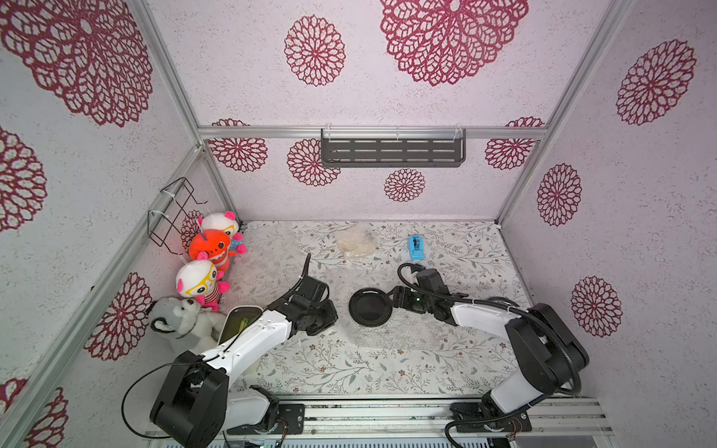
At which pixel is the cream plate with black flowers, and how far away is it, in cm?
(354, 240), 111.7 cm
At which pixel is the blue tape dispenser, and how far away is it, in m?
(416, 243), 1.106 m
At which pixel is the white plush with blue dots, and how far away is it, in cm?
(226, 222), 95.9 cm
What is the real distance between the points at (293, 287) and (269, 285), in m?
0.381
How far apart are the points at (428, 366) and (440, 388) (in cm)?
6.6
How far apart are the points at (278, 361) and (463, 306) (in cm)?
57.6
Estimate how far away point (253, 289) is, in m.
1.021
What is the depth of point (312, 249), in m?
1.146
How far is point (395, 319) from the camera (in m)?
0.942
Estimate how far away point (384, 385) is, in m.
0.817
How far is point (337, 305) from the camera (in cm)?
97.8
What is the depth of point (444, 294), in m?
0.748
